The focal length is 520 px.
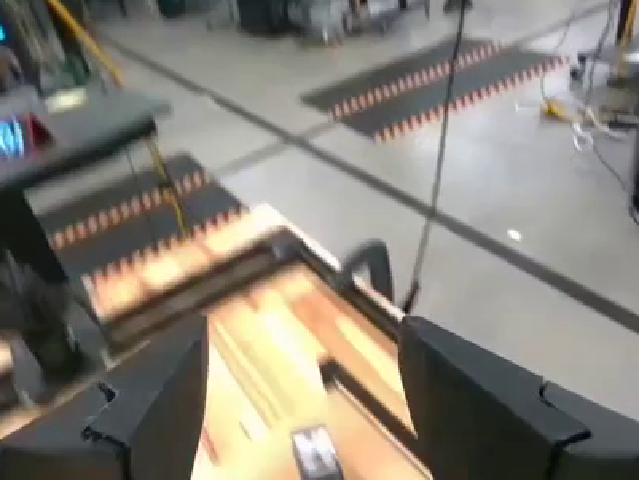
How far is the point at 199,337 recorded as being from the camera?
0.091 meters

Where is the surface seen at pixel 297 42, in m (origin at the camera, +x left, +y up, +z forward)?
(0.232, 1.929, 5.079)

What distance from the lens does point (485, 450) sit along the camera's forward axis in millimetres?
77

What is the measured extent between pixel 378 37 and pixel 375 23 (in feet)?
1.025

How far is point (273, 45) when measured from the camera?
5179mm

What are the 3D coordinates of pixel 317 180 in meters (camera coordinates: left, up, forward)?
(0.018, 0.316, 2.807)

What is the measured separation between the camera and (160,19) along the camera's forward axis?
6.739m

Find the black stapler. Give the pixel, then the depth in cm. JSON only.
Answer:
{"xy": [322, 468], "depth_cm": 29.2}

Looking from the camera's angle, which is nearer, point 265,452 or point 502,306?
point 265,452

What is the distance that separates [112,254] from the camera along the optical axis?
2487 mm

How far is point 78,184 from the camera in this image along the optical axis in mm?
3216

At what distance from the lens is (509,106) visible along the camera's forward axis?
10.466 feet

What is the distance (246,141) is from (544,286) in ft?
6.858

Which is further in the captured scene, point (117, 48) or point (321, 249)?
point (117, 48)

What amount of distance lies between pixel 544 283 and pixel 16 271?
5.849 ft

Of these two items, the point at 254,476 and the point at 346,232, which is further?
the point at 346,232

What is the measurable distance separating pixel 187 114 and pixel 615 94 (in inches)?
110.06

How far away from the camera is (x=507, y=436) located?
0.072m
